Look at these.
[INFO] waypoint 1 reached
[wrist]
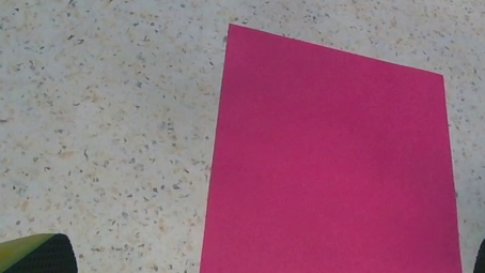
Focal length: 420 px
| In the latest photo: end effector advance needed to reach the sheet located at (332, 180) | 7 in |
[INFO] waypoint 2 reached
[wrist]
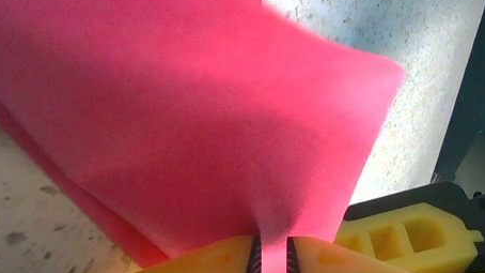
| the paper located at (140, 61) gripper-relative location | left 1 in, up 2 in, back 0 in |
